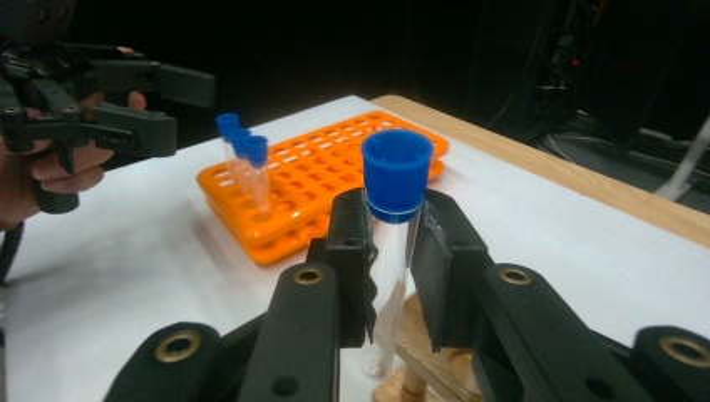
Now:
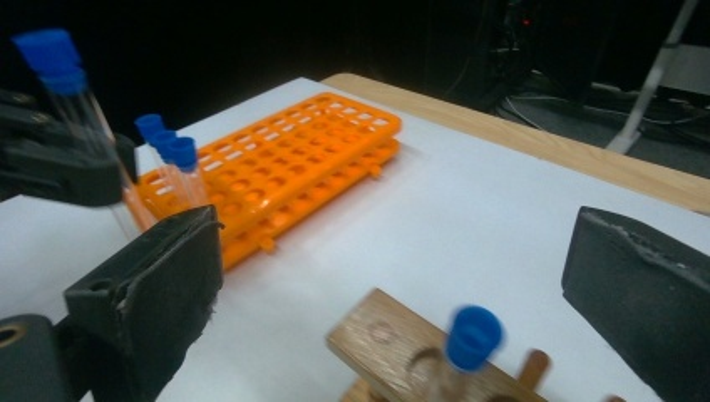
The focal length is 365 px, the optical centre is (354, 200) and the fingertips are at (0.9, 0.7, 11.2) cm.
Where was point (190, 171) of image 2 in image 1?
[258, 167]
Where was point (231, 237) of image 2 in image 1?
[281, 232]
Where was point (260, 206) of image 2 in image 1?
[310, 208]
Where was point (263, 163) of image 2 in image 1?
[316, 169]
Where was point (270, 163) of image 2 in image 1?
[322, 170]
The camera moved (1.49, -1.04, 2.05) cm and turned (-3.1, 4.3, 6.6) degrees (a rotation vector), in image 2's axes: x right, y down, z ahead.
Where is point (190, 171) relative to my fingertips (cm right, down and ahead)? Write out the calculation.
In image 1: (258, 167)
Lens distortion: small
With the camera's turn undone = (258, 167) rotated by (3.1, -4.3, -6.6) degrees = (223, 159)
Parallax in x = 223 - 190 = 33 px
Pixels from centre = 223 - 354 = -131 px
Depth = (focal length * move right - pixels from centre * move ahead) / parallax = (365 * 1.49 - (-131) * 2.05) / 33 = (543.85 - (-268.55)) / 33 = 812.4 / 33 = 24.6 cm
Right of the camera = (x - centre x) * depth / focal length = (190 - 354) * 24.6 / 365 = -11.1 cm
Down from the camera = (y - centre y) * depth / focal length = (171 - 200) * 24.6 / 365 = -2.0 cm
Offset = (right, down, depth) - fingertips = (-11.1, -2.0, 24.6) - (0.9, 0.7, 11.2) = (-12.0, -2.7, 13.4) cm
Would the fingertips close on that exact spot? no
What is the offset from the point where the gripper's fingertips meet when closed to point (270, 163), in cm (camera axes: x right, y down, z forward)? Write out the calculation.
In image 1: (322, 170)
Lens distortion: small
With the camera's turn undone = (322, 170) rotated by (3.1, -4.3, -6.6) degrees = (290, 155)
Parallax in x = 290 - 270 = 20 px
Pixels from centre = 290 - 354 = -64 px
Depth = (focal length * move right - pixels from centre * move ahead) / parallax = (365 * 1.49 - (-64) * 2.05) / 20 = (543.85 - (-131.2)) / 20 = 675.05 / 20 = 33.8 cm
Right of the camera = (x - centre x) * depth / focal length = (270 - 354) * 33.8 / 365 = -7.8 cm
Down from the camera = (y - centre y) * depth / focal length = (163 - 200) * 33.8 / 365 = -3.4 cm
Offset = (right, down, depth) - fingertips = (-7.8, -3.4, 33.8) - (0.9, 0.7, 11.2) = (-8.7, -4.1, 22.6) cm
Would the fingertips close on that exact spot? no
